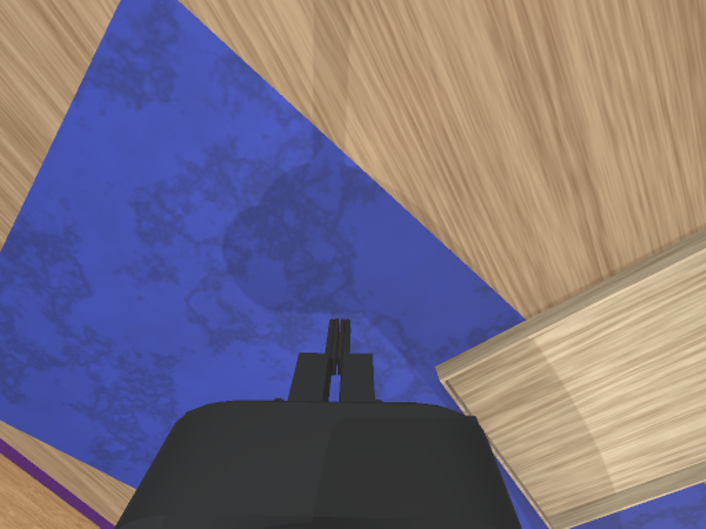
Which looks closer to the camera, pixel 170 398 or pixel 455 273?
pixel 455 273

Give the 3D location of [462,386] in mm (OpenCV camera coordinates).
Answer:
(77, 86, 225)

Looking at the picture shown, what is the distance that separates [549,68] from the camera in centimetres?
15.7

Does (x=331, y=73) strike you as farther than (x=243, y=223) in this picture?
No

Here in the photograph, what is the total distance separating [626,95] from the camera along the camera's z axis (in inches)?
6.30

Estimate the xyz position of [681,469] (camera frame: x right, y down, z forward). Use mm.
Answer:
(258, 161, 250)

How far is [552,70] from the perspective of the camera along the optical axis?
157 mm

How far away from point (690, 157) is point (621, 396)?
0.160m

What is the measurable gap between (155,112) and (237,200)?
5.9cm

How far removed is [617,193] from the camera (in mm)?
178

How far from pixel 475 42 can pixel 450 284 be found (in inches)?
5.05

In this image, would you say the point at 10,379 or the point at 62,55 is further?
the point at 10,379

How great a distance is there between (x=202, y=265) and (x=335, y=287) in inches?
3.32

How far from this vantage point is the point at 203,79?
161 mm

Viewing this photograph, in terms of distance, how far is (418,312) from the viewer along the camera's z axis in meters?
0.207

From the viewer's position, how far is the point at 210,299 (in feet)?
0.680

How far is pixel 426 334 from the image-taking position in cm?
21.3
